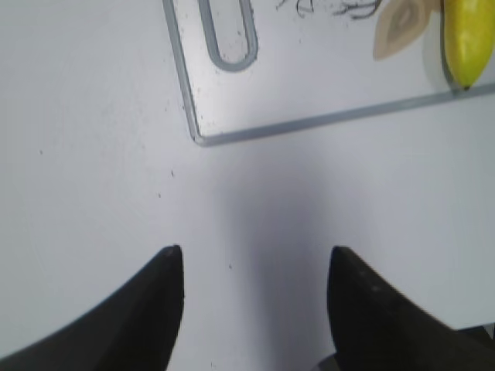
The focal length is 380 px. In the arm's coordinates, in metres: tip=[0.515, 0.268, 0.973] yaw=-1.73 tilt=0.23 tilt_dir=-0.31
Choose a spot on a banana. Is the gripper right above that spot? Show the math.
Banana: at (469, 18)
Where the gripper would land: (244, 181)
Offset right in the picture ≈ 0.159 m
Offset up in the picture ≈ 0.124 m
Picture right, in the arm's axes = (cos(yaw), sin(yaw)) = (cos(-1.73), sin(-1.73)) = (-0.159, -0.987)
Picture up, in the arm's axes = (-sin(yaw), cos(yaw)) = (0.987, -0.159)
Move = offset right × picture right + offset up × picture up = 0.159 × (-0.159, -0.987) + 0.124 × (0.987, -0.159) = (0.097, -0.177) m
Goal = tip + move = (0.515, 0.268) + (0.097, -0.177) = (0.612, 0.091) m
Length of the move = √(0.097² + (-0.177)²) = 0.202 m
Lined up (within 0.02 m)? 0.202 ≥ 0.02, so no
